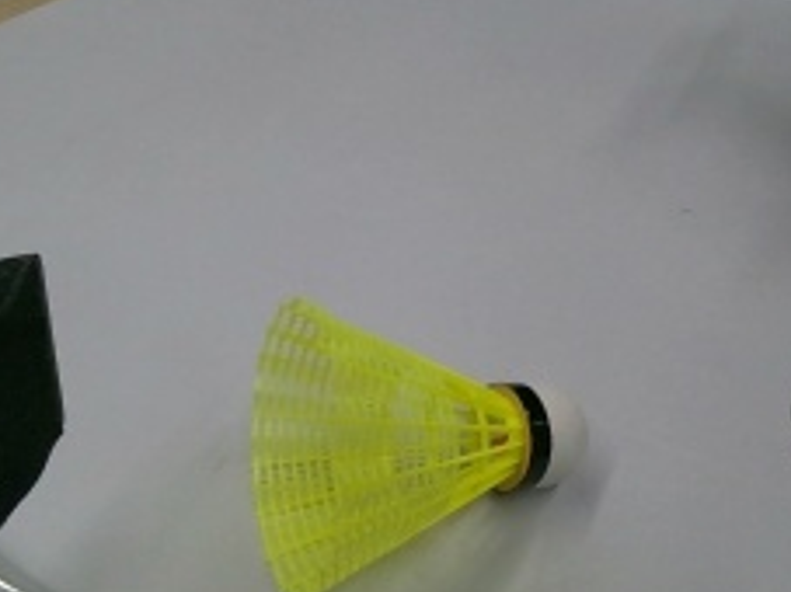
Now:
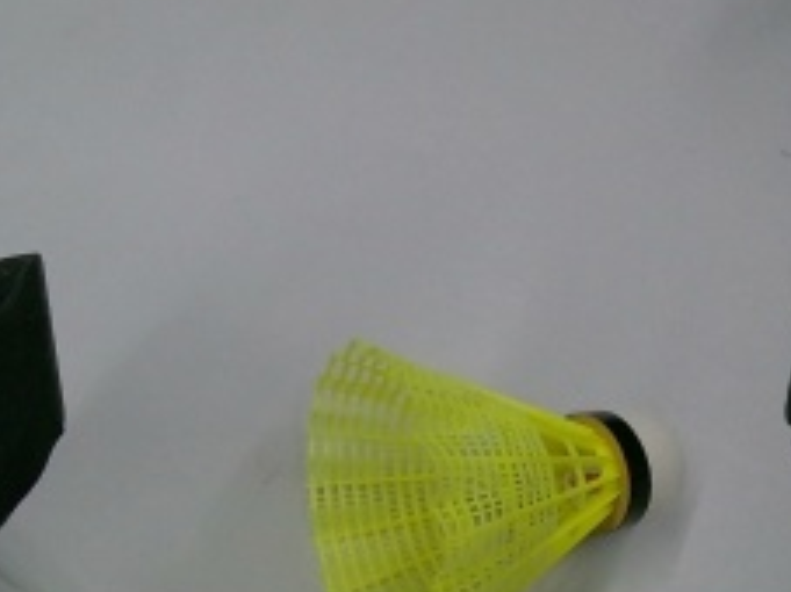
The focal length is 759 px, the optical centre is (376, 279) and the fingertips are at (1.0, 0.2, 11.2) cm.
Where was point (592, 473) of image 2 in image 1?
[499, 438]
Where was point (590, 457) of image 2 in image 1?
[499, 426]
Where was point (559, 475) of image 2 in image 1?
[470, 436]
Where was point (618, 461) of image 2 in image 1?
[523, 430]
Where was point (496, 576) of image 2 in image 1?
[404, 511]
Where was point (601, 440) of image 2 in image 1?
[512, 409]
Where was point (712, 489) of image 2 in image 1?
[625, 467]
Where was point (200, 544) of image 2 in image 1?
[153, 516]
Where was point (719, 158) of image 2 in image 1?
[626, 217]
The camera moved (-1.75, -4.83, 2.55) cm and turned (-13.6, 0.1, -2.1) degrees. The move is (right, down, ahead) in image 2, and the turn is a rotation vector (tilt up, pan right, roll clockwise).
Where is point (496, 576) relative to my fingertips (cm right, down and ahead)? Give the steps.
In image 1: (404, 511)
Lens distortion: small
Corrected for the turn = (404, 511) rotated by (13.6, -0.1, 2.1) degrees = (397, 325)
Shift in y = 325 - 576 = -251 px
Pixels from centre = 325 - 279 = 46 px
Depth = (focal length * move down - pixels from centre * move ahead) / shift = (759 * (-4.83) - 46 * 2.55) / (-251) = (-3665.97 - 117.3) / (-251) = -3783.27 / (-251) = 15.1 cm
Right of the camera = (x - centre x) * depth / focal length = (496 - 376) * 15.1 / 759 = 2.4 cm
Down from the camera = (y - centre y) * depth / focal length = (576 - 279) * 15.1 / 759 = 5.9 cm
Offset = (right, down, depth) - fingertips = (2.4, 5.9, 15.1) - (1.0, 0.2, 11.2) = (1.4, 5.7, 3.9) cm
If I closed now, would that point be between the fingertips? no
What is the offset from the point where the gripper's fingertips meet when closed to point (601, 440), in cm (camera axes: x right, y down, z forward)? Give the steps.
In image 1: (512, 409)
Lens distortion: small
Corrected for the turn = (512, 409) rotated by (13.6, -0.1, 2.1) degrees = (507, 232)
Shift in y = 232 - 440 = -208 px
Pixels from centre = 232 - 279 = -47 px
Depth = (focal length * move down - pixels from centre * move ahead) / shift = (759 * (-4.83) - (-47) * 2.55) / (-208) = (-3665.97 - (-119.85)) / (-208) = -3546.12 / (-208) = 17.0 cm
Right of the camera = (x - centre x) * depth / focal length = (601 - 376) * 17.0 / 759 = 5.0 cm
Down from the camera = (y - centre y) * depth / focal length = (440 - 279) * 17.0 / 759 = 3.6 cm
Offset = (right, down, depth) - fingertips = (5.0, 3.6, 17.0) - (1.0, 0.2, 11.2) = (4.0, 3.4, 5.8) cm
If I closed now, would that point be between the fingertips? no
